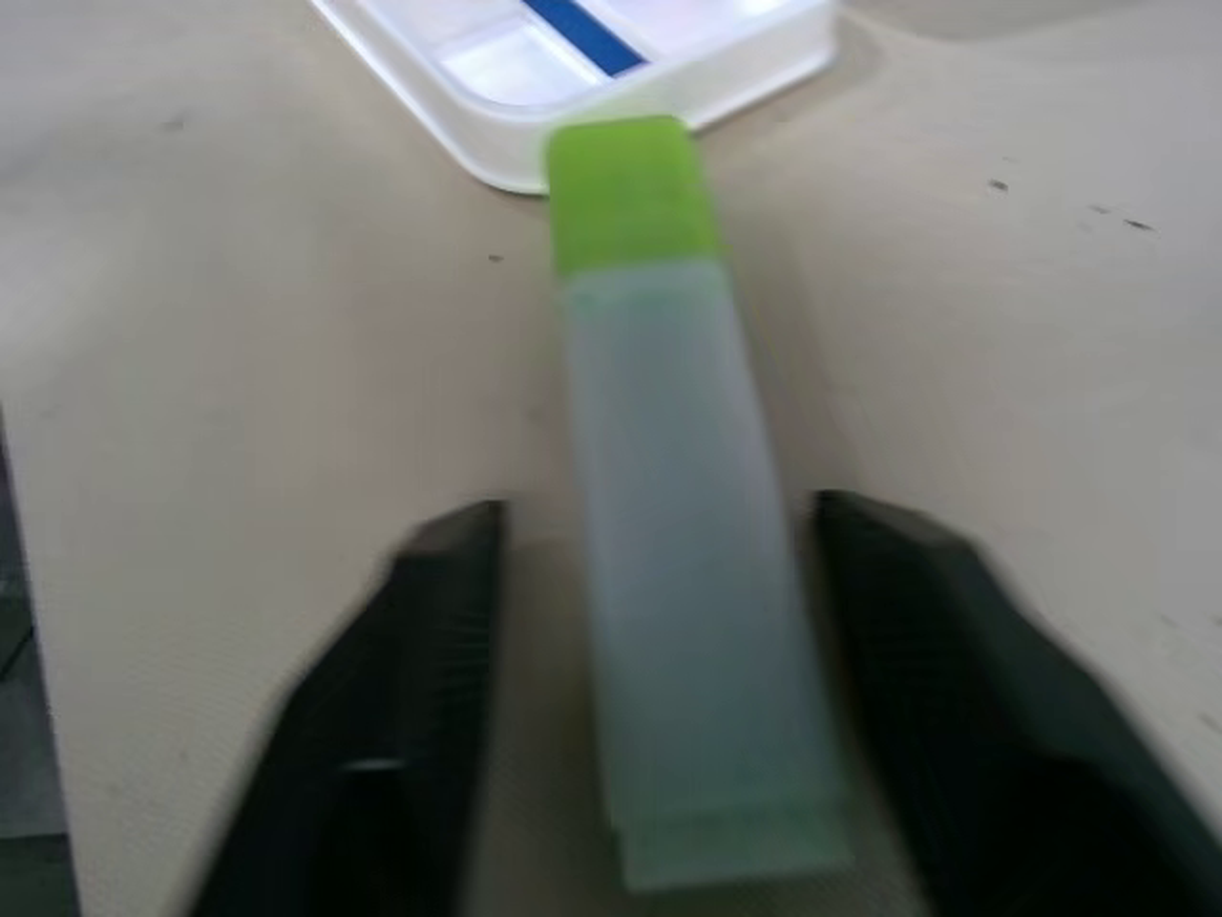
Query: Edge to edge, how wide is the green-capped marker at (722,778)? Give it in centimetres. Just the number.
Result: 2.3
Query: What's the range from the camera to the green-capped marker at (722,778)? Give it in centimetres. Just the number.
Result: 7.5
